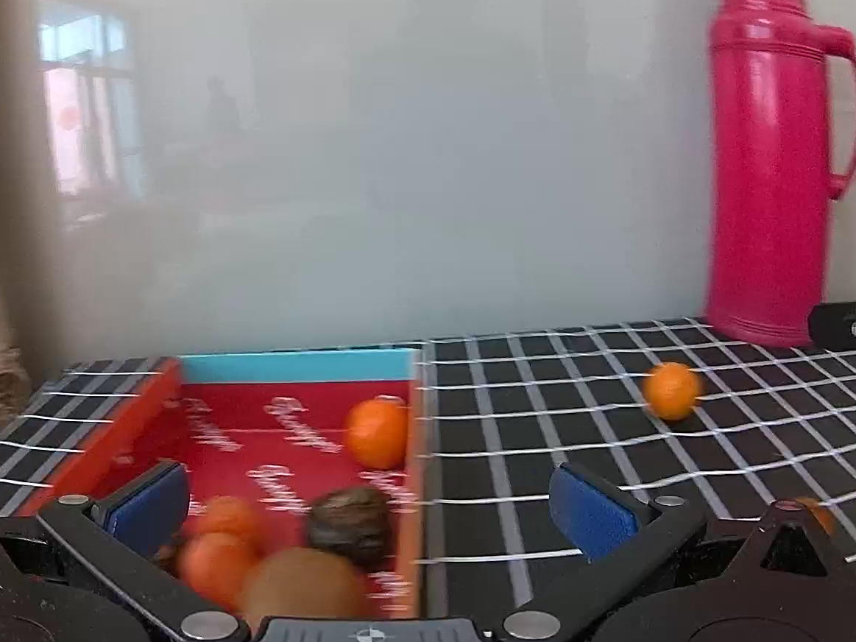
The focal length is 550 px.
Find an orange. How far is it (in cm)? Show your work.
Location: (377, 422)
Endpoints: (377, 397), (377, 469)
Size in the image = 469 - 397 = 72 px
Real size: about 4.2 cm
Depth = focal length * real size / size in the image = 550 * 4.2 / 72 = 32.1 cm
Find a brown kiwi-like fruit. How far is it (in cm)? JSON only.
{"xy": [299, 581], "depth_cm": 17.8}
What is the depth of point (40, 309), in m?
0.562
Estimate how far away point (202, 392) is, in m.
0.365
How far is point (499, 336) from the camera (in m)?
0.505
